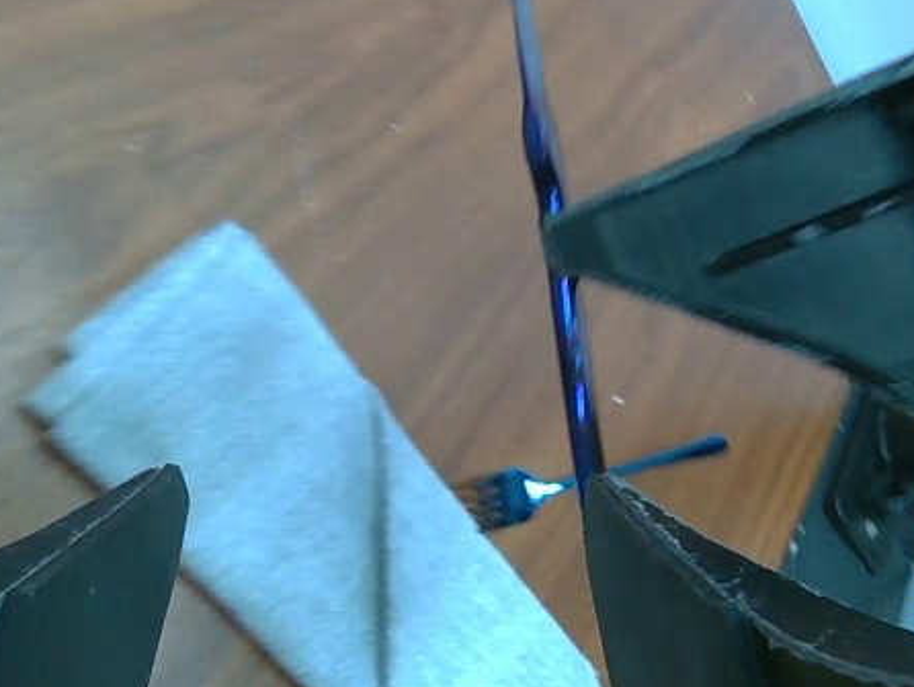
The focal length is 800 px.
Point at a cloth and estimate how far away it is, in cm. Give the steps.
Location: (326, 536)
Edges: (256, 638), (441, 482)
Apparent size = √((441 − 256)² + (638 − 482)²) = 242 px
True size ≈ 8.4 cm
Distance from the camera = focal length × true size ÷ apparent size = 800 × 8.4 ÷ 242 = 27.8 cm
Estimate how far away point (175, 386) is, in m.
0.236
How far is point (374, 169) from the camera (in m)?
0.336
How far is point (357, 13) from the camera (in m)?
0.348
